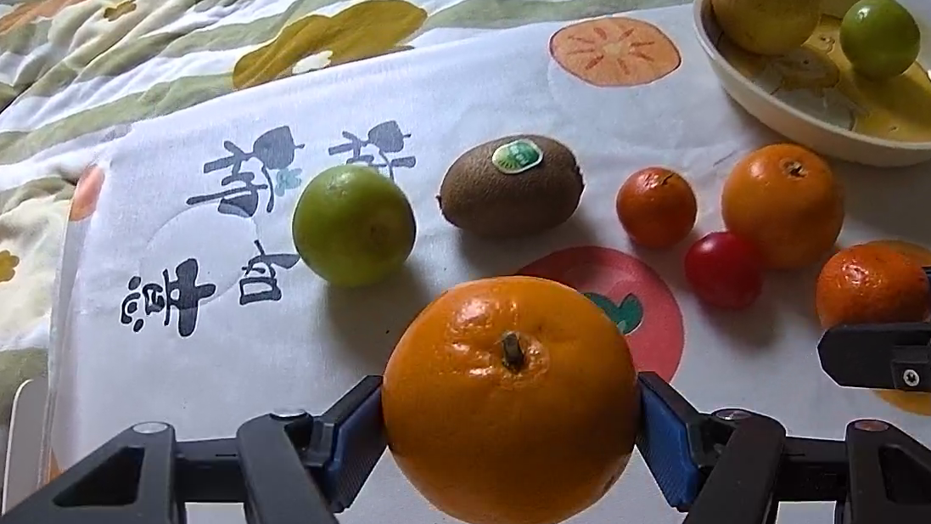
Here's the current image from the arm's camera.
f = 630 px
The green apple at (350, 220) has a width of 52 mm.
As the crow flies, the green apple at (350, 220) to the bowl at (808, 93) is 278 mm.
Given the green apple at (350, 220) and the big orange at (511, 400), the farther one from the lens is the green apple.
